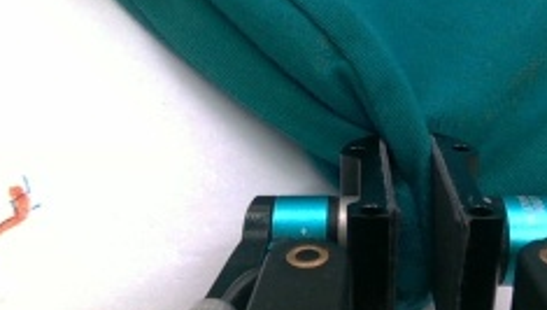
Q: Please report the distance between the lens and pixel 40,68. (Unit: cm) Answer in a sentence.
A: Pixel 40,68 lies at roughly 14 cm from the camera.
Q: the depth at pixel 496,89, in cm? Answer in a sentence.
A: The distance between the lens and pixel 496,89 is 11 cm.
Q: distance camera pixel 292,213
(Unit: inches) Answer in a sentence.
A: Relative to the camera, pixel 292,213 sits at a depth of 3 in.
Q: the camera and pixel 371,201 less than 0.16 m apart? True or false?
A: True
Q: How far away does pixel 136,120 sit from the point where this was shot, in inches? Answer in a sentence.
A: From the viewpoint of this photo, pixel 136,120 is 5 in away.
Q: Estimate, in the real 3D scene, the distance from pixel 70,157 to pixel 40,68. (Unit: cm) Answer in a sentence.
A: From pixel 70,157 to pixel 40,68 it is 3 cm.
